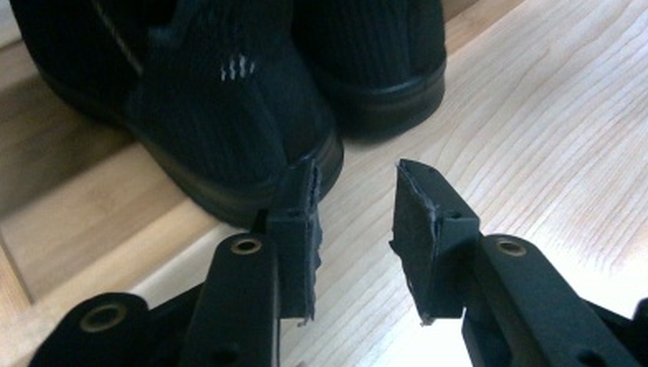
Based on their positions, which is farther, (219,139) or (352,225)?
(352,225)

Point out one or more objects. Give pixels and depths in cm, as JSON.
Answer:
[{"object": "black shoes", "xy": [222, 86], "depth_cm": 13.5}]

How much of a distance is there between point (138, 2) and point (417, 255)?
0.141 m

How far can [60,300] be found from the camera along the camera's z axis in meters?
0.175

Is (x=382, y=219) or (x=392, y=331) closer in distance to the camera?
(x=392, y=331)

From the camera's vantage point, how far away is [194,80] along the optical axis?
0.136m

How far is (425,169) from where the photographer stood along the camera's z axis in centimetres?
10.0

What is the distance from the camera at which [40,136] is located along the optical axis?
22.1cm

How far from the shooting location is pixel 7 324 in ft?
0.561

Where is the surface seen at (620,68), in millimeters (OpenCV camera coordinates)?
(229, -89, 273)

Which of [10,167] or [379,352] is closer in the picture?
[379,352]

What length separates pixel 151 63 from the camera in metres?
0.138

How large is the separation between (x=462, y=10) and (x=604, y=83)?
120 mm

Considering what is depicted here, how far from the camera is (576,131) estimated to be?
0.245 m

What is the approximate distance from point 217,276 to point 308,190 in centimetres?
3.2

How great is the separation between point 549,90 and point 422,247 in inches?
9.53

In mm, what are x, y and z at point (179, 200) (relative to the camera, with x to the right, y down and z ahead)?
(-82, 10, 205)

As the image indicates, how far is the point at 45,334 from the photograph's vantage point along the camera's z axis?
169mm
